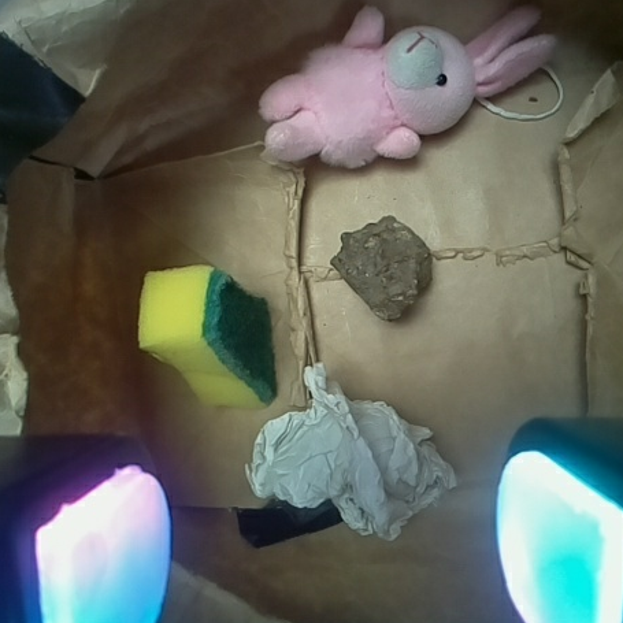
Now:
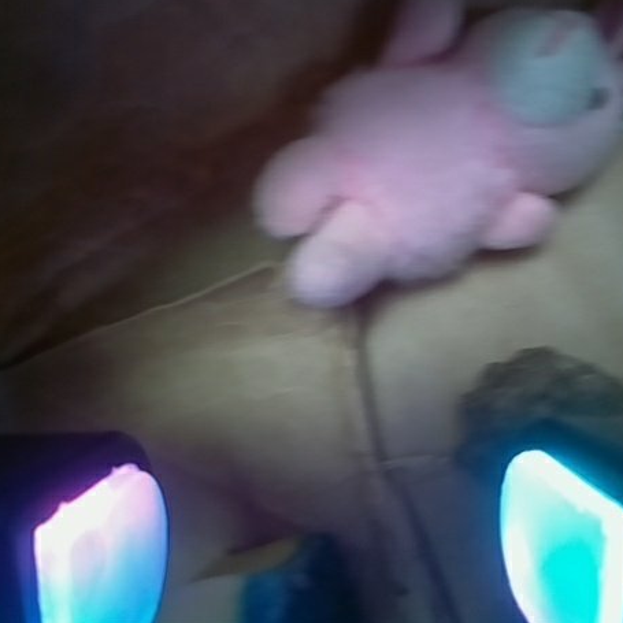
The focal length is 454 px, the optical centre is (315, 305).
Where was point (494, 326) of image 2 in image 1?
[380, 205]
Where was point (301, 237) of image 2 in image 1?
[277, 121]
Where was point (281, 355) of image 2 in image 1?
[260, 197]
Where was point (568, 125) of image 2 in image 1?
[425, 94]
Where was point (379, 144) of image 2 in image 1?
[327, 86]
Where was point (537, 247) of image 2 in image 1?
[414, 164]
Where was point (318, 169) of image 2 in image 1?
[293, 92]
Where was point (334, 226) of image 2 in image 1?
[292, 122]
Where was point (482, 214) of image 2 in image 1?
[375, 134]
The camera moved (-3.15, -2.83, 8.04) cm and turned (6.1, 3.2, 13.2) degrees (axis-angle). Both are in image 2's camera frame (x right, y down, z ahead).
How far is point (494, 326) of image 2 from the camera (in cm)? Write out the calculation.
Match in image 1: (380, 205)
Lens distortion: small
Corrected for the turn = (380, 205) rotated by (-6.1, -3.2, -13.2) degrees = (335, 246)
Shift in x = 335 - 494 = -159 px
Pixels from centre = 335 - 315 = 20 px
Depth = (focal length * move right - pixels from centre * move ahead) / shift = (454 * (-3.15) - 20 * 8.04) / (-159) = (-1430.1 - 160.8) / (-159) = -1590.9 / (-159) = 10.0 cm
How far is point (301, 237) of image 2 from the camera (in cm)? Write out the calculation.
Match in image 1: (277, 121)
Lens distortion: small
Corrected for the turn = (277, 121) rotated by (-6.1, -3.2, -13.2) degrees = (219, 189)
Shift in x = 219 - 301 = -82 px
Pixels from centre = 219 - 315 = -96 px
Depth = (focal length * move right - pixels from centre * move ahead) / shift = (454 * (-3.15) - (-96) * 8.04) / (-82) = (-1430.1 - (-771.84)) / (-82) = -658.26 / (-82) = 8.0 cm
